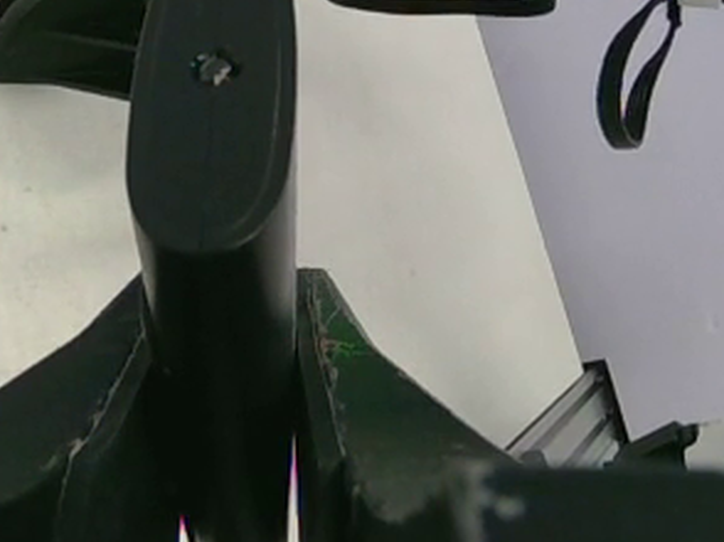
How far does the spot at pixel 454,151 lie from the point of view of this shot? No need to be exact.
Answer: 73 centimeters
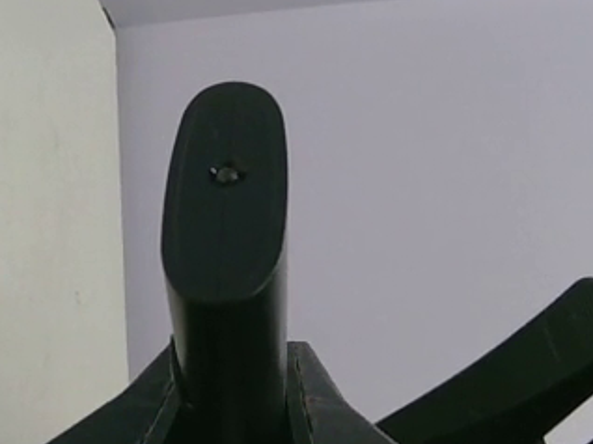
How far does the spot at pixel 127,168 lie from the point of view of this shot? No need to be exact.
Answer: 93 centimeters
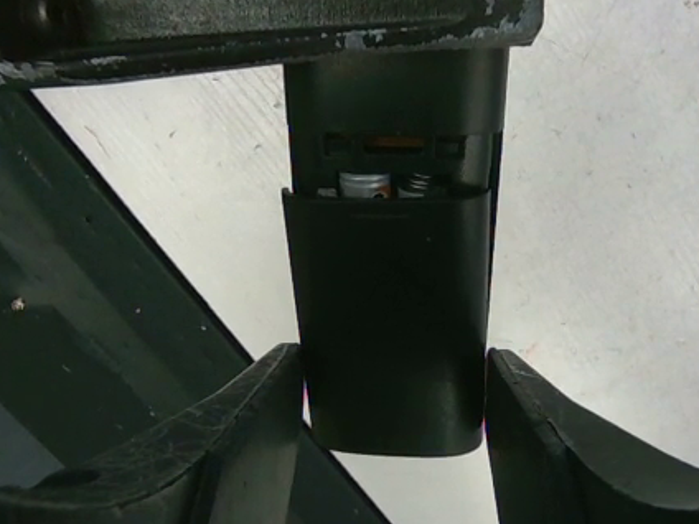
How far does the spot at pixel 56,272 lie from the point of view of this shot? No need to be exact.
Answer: 34 centimeters
